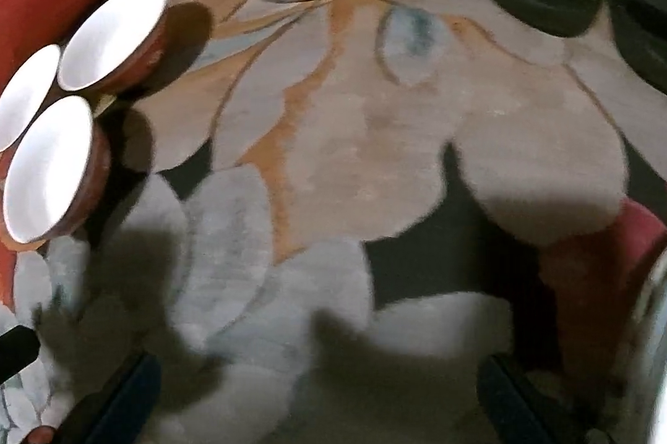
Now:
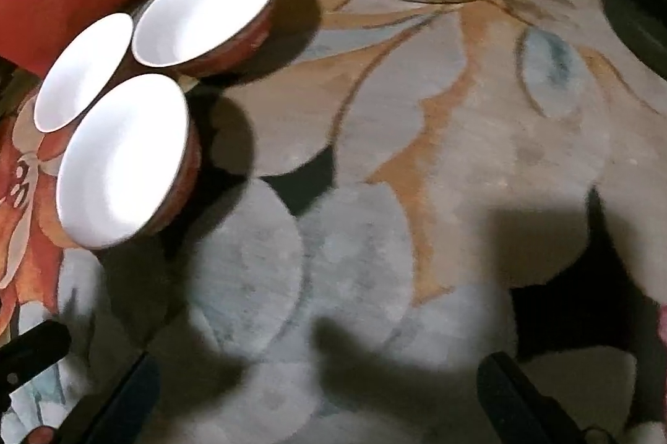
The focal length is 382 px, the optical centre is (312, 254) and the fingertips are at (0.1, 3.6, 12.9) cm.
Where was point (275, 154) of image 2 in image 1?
[169, 152]
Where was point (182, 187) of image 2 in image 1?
[91, 186]
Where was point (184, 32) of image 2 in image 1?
[100, 57]
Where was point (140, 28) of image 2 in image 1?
[64, 57]
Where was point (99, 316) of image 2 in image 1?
[45, 307]
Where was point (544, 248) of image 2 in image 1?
[396, 203]
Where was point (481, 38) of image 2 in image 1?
[345, 25]
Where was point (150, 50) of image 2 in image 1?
[71, 75]
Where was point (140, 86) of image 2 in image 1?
[60, 108]
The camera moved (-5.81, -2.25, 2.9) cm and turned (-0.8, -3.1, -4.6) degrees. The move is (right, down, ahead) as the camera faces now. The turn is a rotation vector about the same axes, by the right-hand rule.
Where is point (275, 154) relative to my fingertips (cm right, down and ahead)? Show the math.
Match in image 1: (169, 152)
Lens distortion: too large to triangulate
Estimated depth ~ 21.7 cm
Right of the camera = (x - centre x) * depth / focal length = (275 - 312) * 21.7 / 382 = -2.1 cm
Down from the camera = (y - centre y) * depth / focal length = (154 - 254) * 21.7 / 382 = -5.7 cm
Offset = (right, down, depth) - fingertips = (-2.1, -5.7, 21.7) - (0.1, 3.6, 12.9) = (-2.2, -9.3, 8.8) cm
Would the fingertips close on that exact spot? no
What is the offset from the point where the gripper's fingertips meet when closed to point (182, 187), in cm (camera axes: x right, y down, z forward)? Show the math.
Match in image 1: (91, 186)
Lens distortion: too large to triangulate
Estimated depth ~ 19.0 cm
Right of the camera ~ -6.8 cm
Down from the camera ~ -3.5 cm
Offset = (right, down, depth) - fingertips = (-6.8, -3.5, 19.0) - (0.1, 3.6, 12.9) = (-6.9, -7.1, 6.1) cm
Would the fingertips close on that exact spot? no
